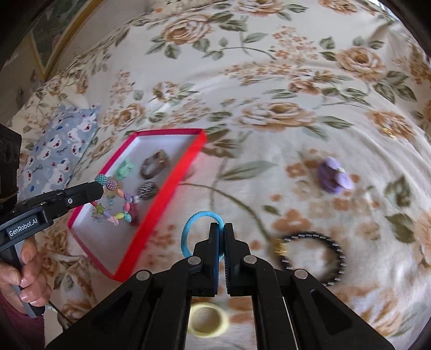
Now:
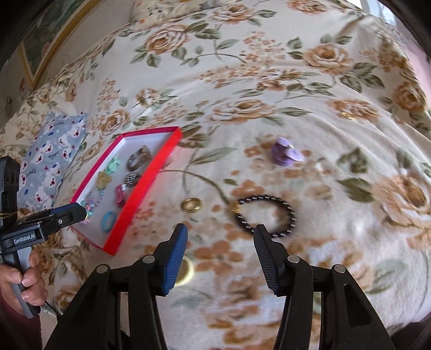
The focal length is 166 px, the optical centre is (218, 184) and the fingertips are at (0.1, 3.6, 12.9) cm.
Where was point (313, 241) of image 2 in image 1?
[358, 290]
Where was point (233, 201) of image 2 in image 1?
[276, 238]
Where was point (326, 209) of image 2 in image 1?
[374, 252]
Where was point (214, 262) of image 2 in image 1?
[251, 314]
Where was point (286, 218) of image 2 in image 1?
[335, 262]
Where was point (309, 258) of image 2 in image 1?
[353, 309]
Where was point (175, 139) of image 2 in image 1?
[198, 143]
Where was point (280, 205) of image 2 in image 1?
[329, 245]
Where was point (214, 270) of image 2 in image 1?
[252, 323]
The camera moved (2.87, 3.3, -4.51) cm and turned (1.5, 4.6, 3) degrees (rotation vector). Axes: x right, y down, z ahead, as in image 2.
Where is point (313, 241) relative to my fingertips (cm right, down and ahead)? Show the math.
Same point in image 1: (358, 290)
Lens distortion: too large to triangulate
Depth by eye ≈ 13.2 cm
Right of the camera ≈ 9.0 cm
Down from the camera ≈ 5.4 cm
From the fingertips = (right, down, depth) - fingertips = (9.0, 5.4, 13.2) - (0.1, 3.6, 12.9) = (8.9, 1.8, 0.3) cm
Between the fingers? no
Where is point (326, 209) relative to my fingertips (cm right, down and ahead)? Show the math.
Same point in image 1: (374, 252)
Lens distortion: too large to triangulate
Depth by eye ≈ 15.0 cm
Right of the camera ≈ 11.6 cm
Down from the camera ≈ 2.7 cm
From the fingertips = (right, down, depth) - fingertips = (11.6, 2.7, 15.0) - (0.1, 3.6, 12.9) = (11.5, -0.9, 2.1) cm
Between the fingers? no
